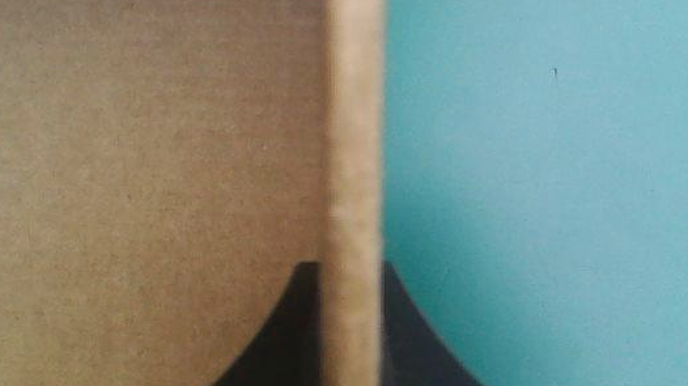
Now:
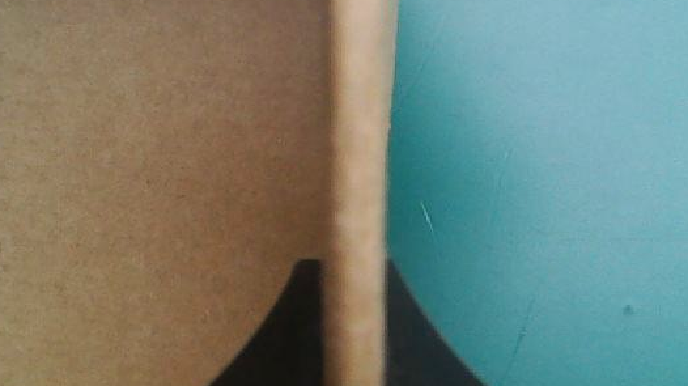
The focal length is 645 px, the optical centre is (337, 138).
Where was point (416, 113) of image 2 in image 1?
[391, 232]
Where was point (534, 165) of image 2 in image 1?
[463, 278]
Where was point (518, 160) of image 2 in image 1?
[453, 273]
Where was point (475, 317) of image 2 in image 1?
hidden
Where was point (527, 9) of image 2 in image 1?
[469, 177]
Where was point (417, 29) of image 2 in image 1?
[399, 179]
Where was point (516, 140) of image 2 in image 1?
[452, 259]
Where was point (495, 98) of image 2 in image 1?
[442, 230]
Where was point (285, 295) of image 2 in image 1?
on the gripper
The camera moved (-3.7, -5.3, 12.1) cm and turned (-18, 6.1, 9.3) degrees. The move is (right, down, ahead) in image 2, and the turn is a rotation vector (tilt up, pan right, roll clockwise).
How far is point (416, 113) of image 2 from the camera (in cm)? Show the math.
Same point in image 1: (391, 232)
Lens distortion: small
Without the rotation = (391, 232) rotated by (18, -6.1, -9.3) degrees = (320, 24)
Disparity in x = 320 - 416 = -96 px
Pixels from centre = 320 - 337 = -17 px
Depth = (focal length · move right - pixels from centre · move ahead) / disparity = (645 · (-3.7) - (-17) · 12.1) / (-96) = (-2386.5 - (-205.7)) / (-96) = -2180.8 / (-96) = 22.7 cm
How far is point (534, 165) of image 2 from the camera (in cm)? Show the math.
Same point in image 1: (463, 278)
Lens distortion: small
Without the rotation = (463, 278) rotated by (18, -6.1, -9.3) degrees = (395, 57)
Disparity in x = 395 - 534 = -139 px
Pixels from centre = 395 - 337 = 58 px
Depth = (focal length · move right - pixels from centre · move ahead) / disparity = (645 · (-3.7) - 58 · 12.1) / (-139) = (-2386.5 - 701.8) / (-139) = -3088.3 / (-139) = 22.2 cm
